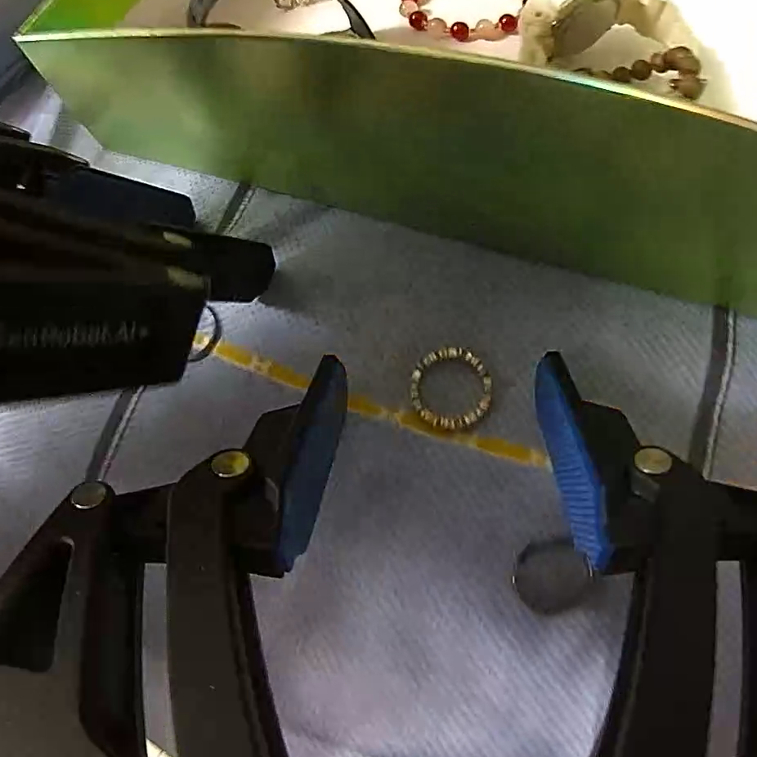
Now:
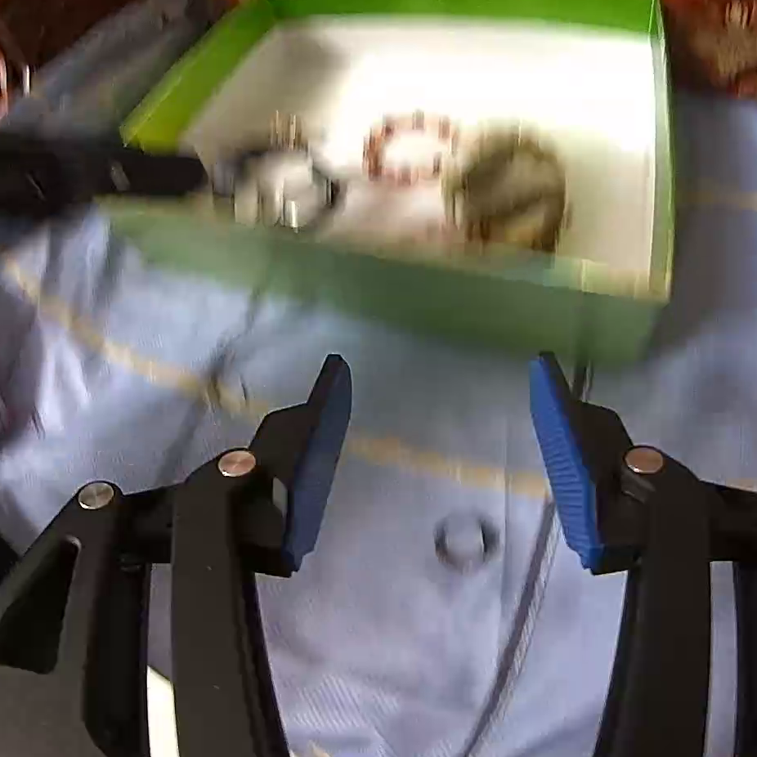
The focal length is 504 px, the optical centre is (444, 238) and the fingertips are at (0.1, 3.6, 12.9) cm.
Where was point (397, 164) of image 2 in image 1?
[450, 19]
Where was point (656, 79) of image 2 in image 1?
out of view
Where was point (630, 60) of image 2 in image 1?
out of view
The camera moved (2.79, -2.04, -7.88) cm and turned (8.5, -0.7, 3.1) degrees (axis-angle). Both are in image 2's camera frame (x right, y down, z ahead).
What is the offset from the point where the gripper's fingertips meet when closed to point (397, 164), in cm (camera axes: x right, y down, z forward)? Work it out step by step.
Match in image 1: (450, 19)
Lens distortion: too large to triangulate
Estimated depth ~ 29.3 cm
Right of the camera = (x - centre x) * depth / focal length = (397 - 444) * 29.3 / 504 = -2.7 cm
Down from the camera = (y - centre y) * depth / focal length = (164 - 238) * 29.3 / 504 = -4.3 cm
Offset = (right, down, depth) - fingertips = (-2.7, -4.3, 29.3) - (0.1, 3.6, 12.9) = (-2.8, -7.9, 16.4) cm
Between the fingers? no
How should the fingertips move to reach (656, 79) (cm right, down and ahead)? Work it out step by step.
Match in image 1: out of view, so can't triangulate
Estimated depth ~ 23.1 cm
Right of the camera ~ 10.8 cm
Down from the camera ~ -8.1 cm
Offset = (right, down, depth) - fingertips = (10.8, -8.1, 23.1) - (0.1, 3.6, 12.9) = (10.7, -11.7, 10.2) cm
Between the fingers? no
